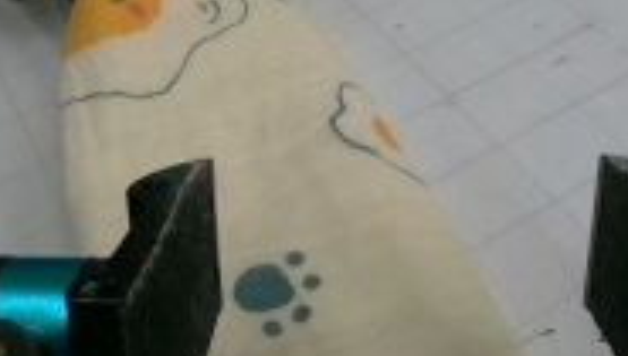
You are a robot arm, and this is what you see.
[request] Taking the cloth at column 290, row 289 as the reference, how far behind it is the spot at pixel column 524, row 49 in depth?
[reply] 0.073 m
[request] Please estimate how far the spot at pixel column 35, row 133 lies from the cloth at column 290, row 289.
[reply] 0.103 m
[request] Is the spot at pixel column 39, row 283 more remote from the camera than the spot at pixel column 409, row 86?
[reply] no
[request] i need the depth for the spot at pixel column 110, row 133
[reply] 0.154 m
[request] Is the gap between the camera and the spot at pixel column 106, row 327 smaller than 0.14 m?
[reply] yes
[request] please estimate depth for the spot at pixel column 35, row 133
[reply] 0.192 m
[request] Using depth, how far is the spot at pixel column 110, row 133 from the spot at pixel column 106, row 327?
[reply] 0.091 m
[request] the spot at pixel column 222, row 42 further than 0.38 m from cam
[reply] no
